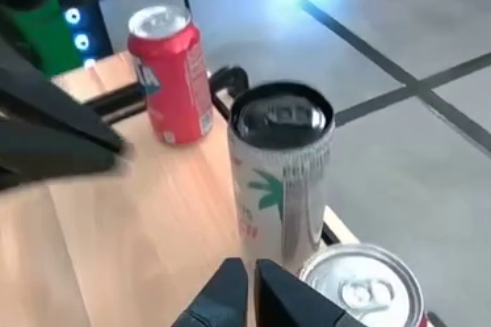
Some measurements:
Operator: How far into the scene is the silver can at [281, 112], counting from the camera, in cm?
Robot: About 22.3cm
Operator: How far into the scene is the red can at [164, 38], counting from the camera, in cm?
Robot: About 35.2cm
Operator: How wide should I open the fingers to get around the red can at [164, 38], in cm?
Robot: About 5.9cm
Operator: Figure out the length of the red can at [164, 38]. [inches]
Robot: About 4.9in
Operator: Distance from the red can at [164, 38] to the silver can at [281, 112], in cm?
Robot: About 17.4cm
